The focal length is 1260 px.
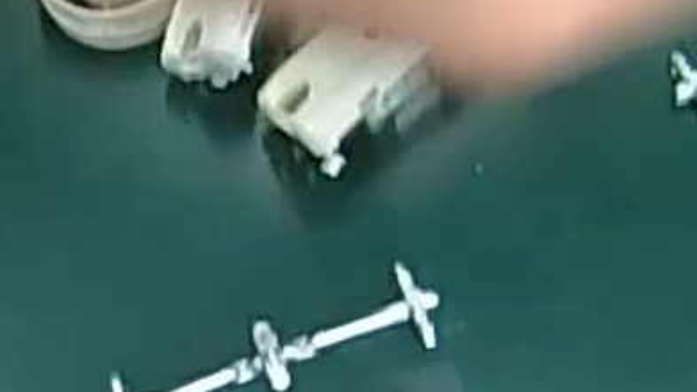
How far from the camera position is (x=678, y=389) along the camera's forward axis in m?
0.254

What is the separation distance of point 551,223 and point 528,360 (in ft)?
0.105

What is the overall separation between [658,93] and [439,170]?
0.172ft

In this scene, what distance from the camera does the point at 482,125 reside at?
289mm

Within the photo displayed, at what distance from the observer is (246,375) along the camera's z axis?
0.848 feet

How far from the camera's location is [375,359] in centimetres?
26.1

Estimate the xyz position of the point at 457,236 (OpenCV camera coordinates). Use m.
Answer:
(0.024, 0.009, 0.273)

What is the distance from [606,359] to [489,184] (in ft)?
0.153

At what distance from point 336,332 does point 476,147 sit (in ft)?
0.183

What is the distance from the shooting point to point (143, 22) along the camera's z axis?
0.291 metres

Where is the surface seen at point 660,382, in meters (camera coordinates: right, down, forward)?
(0.063, 0.038, 0.255)

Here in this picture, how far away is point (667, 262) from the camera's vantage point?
268 millimetres

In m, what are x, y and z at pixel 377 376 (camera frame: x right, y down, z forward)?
(0.006, 0.037, 0.259)

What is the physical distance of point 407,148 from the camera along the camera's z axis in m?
0.290

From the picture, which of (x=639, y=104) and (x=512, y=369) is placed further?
(x=639, y=104)

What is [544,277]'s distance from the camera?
268mm

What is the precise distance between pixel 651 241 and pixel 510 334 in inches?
1.46

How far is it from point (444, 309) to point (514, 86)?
0.059m

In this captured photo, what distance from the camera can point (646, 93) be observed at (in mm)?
287
